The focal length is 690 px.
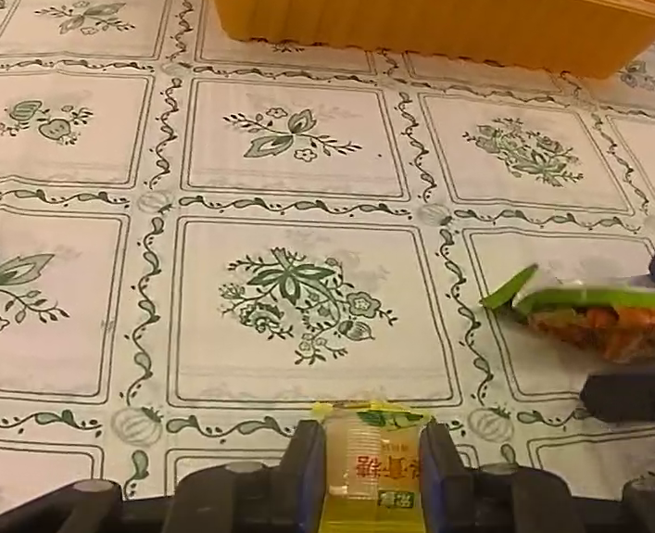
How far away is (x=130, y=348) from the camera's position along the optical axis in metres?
0.193

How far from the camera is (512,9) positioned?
0.987ft

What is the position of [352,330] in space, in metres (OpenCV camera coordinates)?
(0.008, 0.019, 0.211)

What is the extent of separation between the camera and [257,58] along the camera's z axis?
1.008 feet

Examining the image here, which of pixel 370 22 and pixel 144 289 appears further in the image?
pixel 370 22

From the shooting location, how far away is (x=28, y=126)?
25.2 centimetres

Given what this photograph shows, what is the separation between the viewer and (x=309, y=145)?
269mm

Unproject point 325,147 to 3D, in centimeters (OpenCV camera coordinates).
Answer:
(-0.1, -4.7, 27.1)

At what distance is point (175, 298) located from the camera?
20.9 cm

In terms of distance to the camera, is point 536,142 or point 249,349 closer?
point 249,349

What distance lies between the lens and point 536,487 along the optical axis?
0.093 metres

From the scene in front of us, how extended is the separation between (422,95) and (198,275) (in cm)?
14.7

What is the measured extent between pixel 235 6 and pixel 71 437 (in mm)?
206

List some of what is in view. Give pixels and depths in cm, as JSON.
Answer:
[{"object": "tablecloth", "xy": [24, 167], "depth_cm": 23.6}, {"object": "orange tray", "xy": [441, 0], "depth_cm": 29.7}]

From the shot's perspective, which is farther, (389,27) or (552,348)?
(389,27)

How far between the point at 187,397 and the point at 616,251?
172 millimetres

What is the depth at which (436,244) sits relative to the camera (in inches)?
9.57

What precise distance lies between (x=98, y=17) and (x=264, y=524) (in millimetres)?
293
